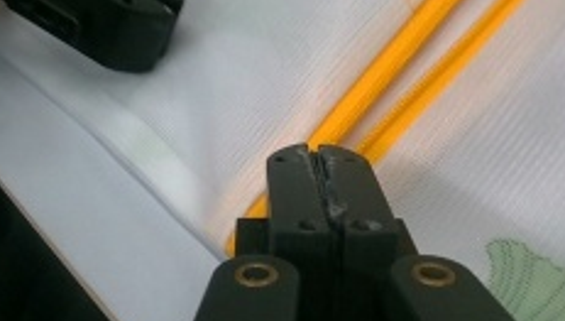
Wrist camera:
Q: Depth reading at the spot at pixel (448,216)?
A: 50.1 centimetres
B: 23.2 centimetres
C: 10.8 centimetres
A: C
Q: Estimate depth: the spot at pixel (331,153).
A: 4.7 centimetres
B: 9.5 centimetres
A: B
Q: Do you think the spot at pixel (155,11) or the spot at pixel (561,290) is closer to the camera?
A: the spot at pixel (561,290)
B: the spot at pixel (155,11)
A: A
Q: Need depth of the spot at pixel (536,202) from the camera.
A: 10.4 centimetres
B: 22.4 centimetres
C: 4.8 centimetres
A: A
Q: In this image, is the spot at pixel (385,248) over 4 centimetres away from the camera?
A: Yes
B: No
A: A
